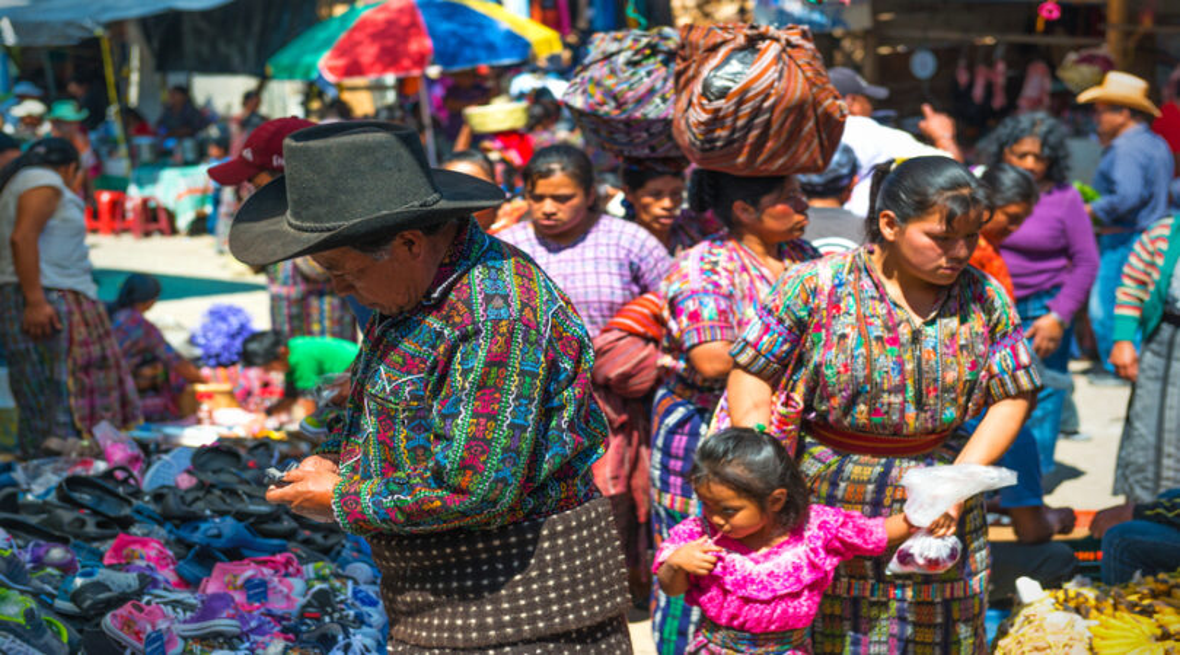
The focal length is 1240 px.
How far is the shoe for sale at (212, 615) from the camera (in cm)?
385.7
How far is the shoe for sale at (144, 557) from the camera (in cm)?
438.3
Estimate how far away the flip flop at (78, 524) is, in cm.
456.6
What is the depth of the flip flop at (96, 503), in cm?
478.1
